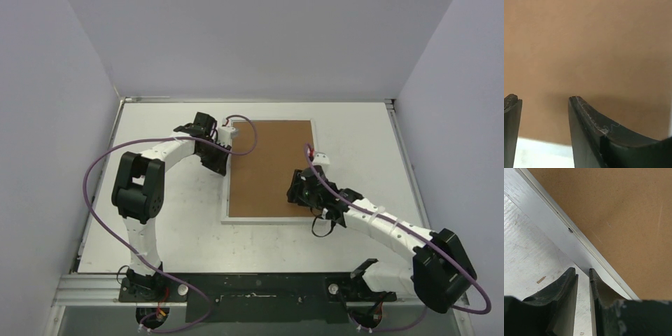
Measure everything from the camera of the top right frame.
Input: Which has the lower depth value, point (605, 119) or the board near (538, 31)?
Output: Point (605, 119), by the look of it.
Input: Give the 3D distance separating the board near (538, 31) and point (664, 102). Use cm.
Output: I'd say 13.3 cm.
Input: Point (547, 13) and point (618, 84): distance in cm?
Output: 9.6 cm
Input: From the camera, how far is point (660, 82) in cm?
Output: Maybe 19.5 cm.
